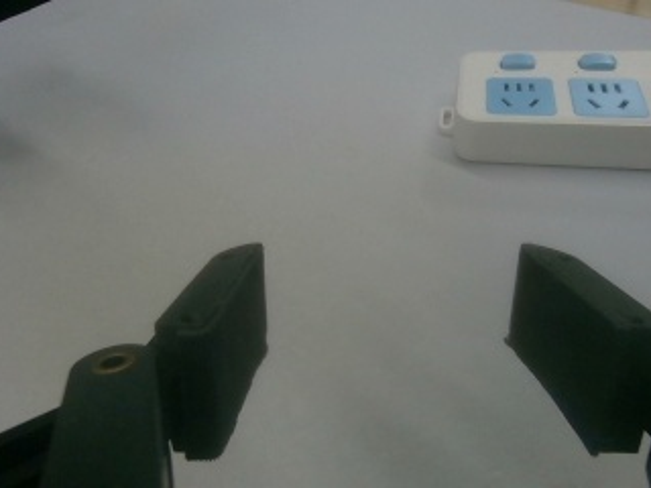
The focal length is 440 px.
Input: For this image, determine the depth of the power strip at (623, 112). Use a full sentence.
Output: The distance from the camera to the power strip at (623, 112) is 20.5 centimeters.
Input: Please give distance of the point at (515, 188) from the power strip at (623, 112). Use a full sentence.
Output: Measured in 3D, the distance from the point at (515, 188) to the power strip at (623, 112) is 6.0 centimeters.
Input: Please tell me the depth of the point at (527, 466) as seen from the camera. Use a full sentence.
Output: In camera coordinates, the point at (527, 466) has a depth of 14.6 centimeters.
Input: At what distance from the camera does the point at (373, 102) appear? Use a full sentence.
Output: From where the picture was taken, the point at (373, 102) is about 28.9 centimeters away.
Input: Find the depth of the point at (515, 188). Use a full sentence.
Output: Looking through the camera, the point at (515, 188) is about 22.4 centimeters away.
